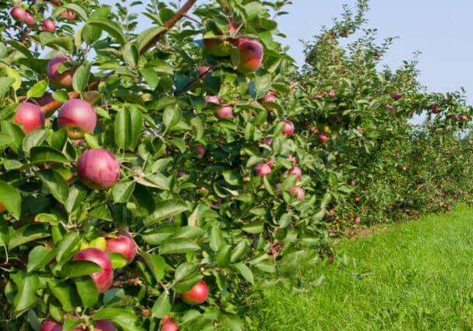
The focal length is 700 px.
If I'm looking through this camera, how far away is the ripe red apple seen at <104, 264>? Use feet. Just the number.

4

